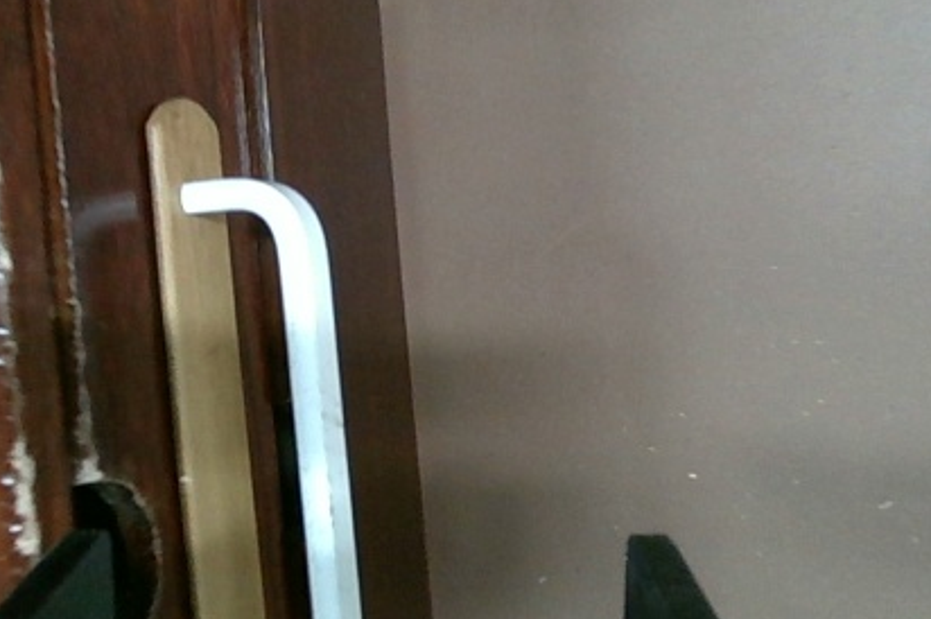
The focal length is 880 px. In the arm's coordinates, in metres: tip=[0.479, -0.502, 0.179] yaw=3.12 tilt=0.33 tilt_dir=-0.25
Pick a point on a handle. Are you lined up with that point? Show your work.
Handle: at (315, 443)
Going straight down, the gripper lands at: (549, 399)
Error right in the image ≈ -0.023 m
Error up in the image ≈ 0.017 m, ignoring height (the point only appears below the landing spot because of the viewpoint)
Image right, in the arm's axes = (cos(yaw), sin(yaw)) = (cos(3.12), sin(3.12)) = (-1.000, 0.022)
Image up, in the arm's axes = (-sin(yaw), cos(yaw)) = (-0.022, -1.000)
Move = error right · image right + error up · image up = -0.023 · (-1.000, 0.022) + 0.017 · (-0.022, -1.000) = (0.023, -0.018) m
New position = tip + move = (0.479, -0.502) + (0.023, -0.018) = (0.502, -0.520) m
Length of the move = √(0.023² + (-0.018)²) = 0.029 m
Lined up (within 0.02 m)? 0.029 ≥ 0.02, so no
